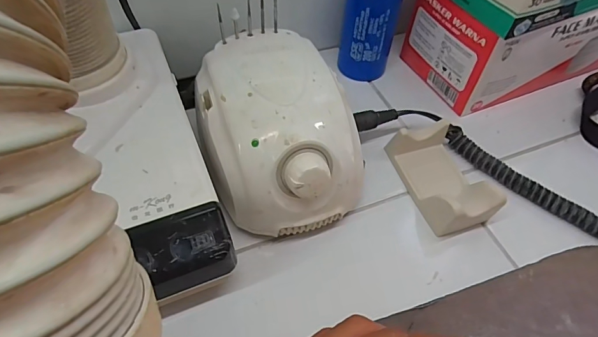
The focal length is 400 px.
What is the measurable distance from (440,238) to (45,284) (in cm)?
26.6

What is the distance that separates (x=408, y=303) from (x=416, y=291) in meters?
0.011

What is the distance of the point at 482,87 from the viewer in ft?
1.138

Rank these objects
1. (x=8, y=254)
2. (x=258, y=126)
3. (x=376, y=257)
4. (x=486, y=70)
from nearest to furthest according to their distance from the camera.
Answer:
(x=8, y=254) < (x=258, y=126) < (x=376, y=257) < (x=486, y=70)

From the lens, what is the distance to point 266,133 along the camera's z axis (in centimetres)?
25.3

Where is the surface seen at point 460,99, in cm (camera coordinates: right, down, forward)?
(14.8, -6.3, 36.5)

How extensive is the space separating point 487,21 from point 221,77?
20.9 centimetres

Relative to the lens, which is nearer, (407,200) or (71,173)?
(71,173)

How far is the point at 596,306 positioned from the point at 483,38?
208mm

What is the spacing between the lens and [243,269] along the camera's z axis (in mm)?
278

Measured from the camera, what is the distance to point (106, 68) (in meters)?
0.255

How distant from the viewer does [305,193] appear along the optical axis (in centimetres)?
24.6

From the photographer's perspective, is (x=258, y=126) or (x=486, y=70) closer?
(x=258, y=126)

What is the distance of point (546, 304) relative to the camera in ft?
0.861

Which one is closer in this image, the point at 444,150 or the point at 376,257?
the point at 376,257

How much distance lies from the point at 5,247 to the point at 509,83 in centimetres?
39.0

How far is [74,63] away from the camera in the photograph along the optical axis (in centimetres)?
22.1

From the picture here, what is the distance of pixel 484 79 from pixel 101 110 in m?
0.299

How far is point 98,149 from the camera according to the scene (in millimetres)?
242

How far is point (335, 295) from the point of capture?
26.6cm

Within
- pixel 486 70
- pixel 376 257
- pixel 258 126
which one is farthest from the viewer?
pixel 486 70

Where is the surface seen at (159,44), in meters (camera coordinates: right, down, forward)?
(-0.110, -0.097, 0.313)

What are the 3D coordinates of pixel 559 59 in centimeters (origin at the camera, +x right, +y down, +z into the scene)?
(24.0, -10.0, 36.9)
